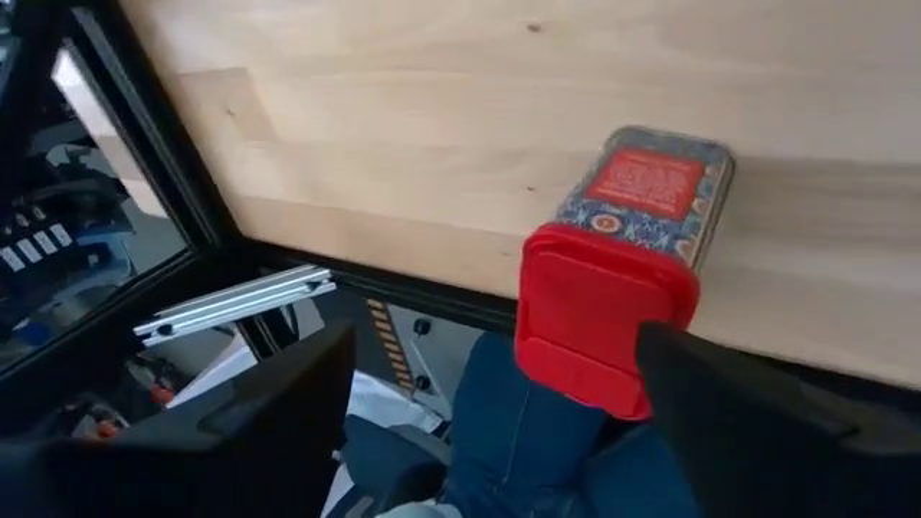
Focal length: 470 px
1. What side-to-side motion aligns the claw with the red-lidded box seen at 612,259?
3 centimetres to the right
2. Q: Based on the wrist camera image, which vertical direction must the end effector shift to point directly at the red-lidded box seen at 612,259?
up
